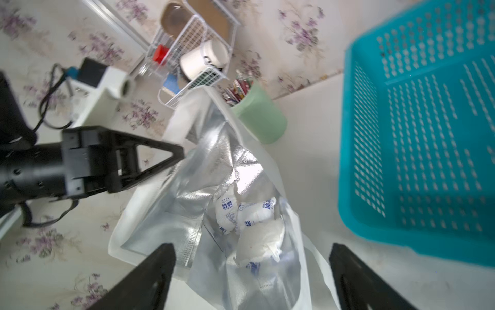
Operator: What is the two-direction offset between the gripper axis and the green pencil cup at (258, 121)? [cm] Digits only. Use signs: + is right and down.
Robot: (2.0, 4.5)
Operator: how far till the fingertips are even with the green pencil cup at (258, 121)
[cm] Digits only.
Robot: 38.6
